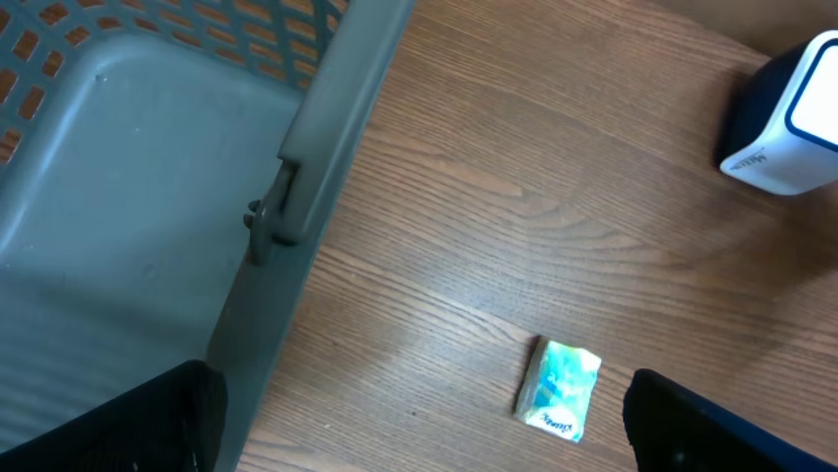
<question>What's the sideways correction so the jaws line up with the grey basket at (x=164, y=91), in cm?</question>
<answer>The off-center distance of the grey basket from the gripper centerline is 23.0 cm to the left.</answer>
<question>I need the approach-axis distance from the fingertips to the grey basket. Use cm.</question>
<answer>The forward distance from the fingertips along the gripper's axis to the grey basket is 32.6 cm.</answer>
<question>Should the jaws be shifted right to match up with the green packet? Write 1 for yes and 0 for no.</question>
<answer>1</answer>
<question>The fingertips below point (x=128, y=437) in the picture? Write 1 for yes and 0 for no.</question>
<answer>0.</answer>
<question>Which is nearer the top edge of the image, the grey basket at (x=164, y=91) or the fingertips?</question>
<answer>The grey basket at (x=164, y=91) is nearer the top of the image than the fingertips.</answer>
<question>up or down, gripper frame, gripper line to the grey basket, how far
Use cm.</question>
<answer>The vertical component of the grey basket's offset from the gripper axis, in the wrist image, is 2.4 cm up.</answer>
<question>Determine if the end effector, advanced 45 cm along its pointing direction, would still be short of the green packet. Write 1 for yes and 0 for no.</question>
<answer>0</answer>
